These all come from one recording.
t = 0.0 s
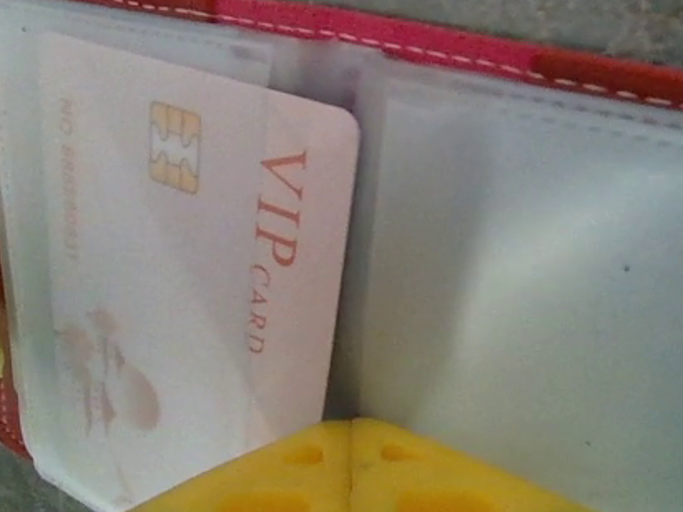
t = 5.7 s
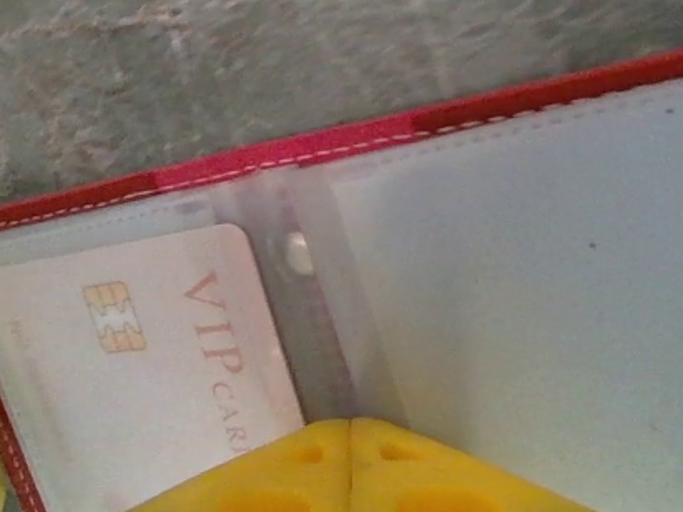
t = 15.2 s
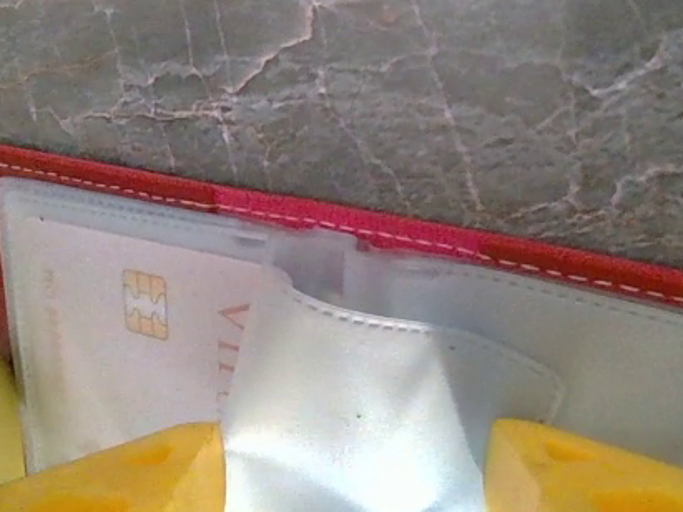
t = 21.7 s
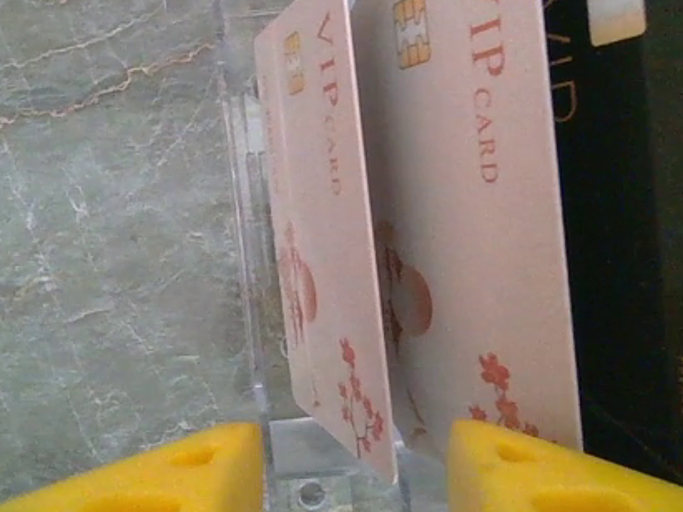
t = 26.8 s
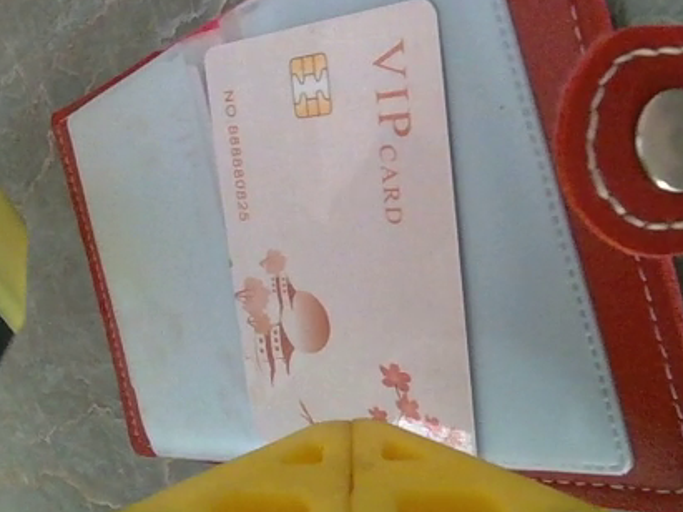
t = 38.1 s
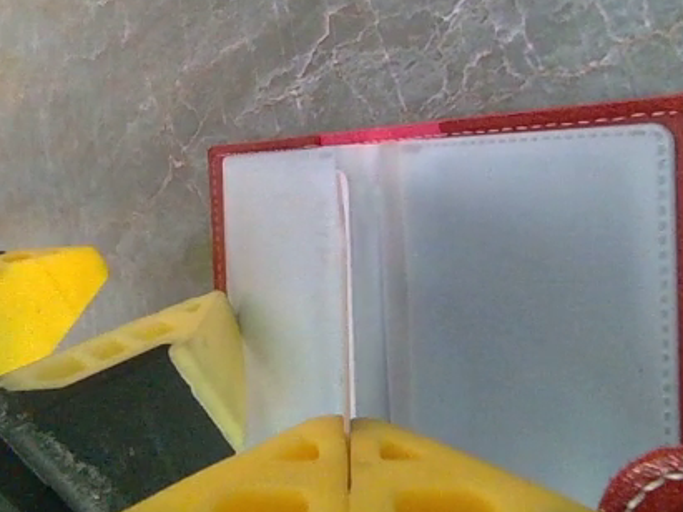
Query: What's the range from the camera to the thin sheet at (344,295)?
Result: roughly 6.0 inches
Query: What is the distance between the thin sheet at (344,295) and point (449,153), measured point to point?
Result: roughly 1.8 inches
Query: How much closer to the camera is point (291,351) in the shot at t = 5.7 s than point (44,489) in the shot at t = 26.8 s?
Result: 6.9 inches
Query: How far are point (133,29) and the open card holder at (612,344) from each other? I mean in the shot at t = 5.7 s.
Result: roughly 3.1 inches
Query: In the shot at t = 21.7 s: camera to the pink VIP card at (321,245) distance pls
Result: roughly 4.7 inches
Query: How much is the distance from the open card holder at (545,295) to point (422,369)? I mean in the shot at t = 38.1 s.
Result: roughly 1.4 inches
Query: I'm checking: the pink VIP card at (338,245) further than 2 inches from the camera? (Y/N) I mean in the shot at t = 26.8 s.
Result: Y
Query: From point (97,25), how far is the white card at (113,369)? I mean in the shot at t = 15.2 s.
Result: roughly 2.4 inches
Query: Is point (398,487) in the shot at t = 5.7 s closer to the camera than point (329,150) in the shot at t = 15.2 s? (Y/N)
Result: Y
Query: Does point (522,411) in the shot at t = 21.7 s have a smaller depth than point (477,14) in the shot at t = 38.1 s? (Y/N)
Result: Y
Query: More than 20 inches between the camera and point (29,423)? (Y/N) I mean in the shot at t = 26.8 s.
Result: N
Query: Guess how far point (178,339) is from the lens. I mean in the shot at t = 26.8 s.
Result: roughly 6.9 inches
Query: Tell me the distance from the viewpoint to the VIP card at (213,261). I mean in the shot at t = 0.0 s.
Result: roughly 4.1 inches
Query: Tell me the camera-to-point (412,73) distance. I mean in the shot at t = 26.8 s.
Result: roughly 4.4 inches
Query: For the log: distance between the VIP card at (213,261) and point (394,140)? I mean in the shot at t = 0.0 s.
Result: roughly 1.5 inches
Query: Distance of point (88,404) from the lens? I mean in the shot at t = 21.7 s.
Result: roughly 6.3 inches
